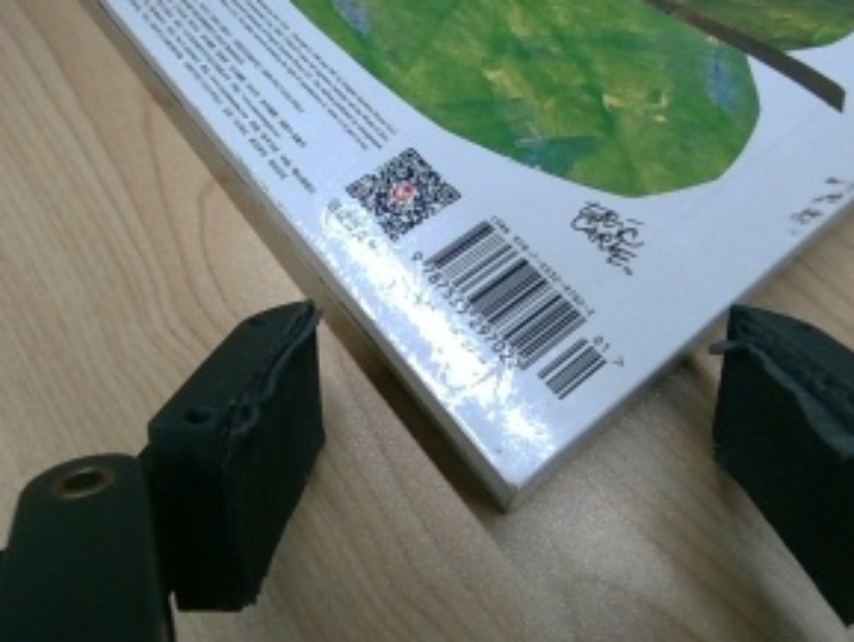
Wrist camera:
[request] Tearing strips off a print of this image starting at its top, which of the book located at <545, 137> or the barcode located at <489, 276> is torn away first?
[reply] The book
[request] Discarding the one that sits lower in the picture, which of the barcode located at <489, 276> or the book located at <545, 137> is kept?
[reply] The book
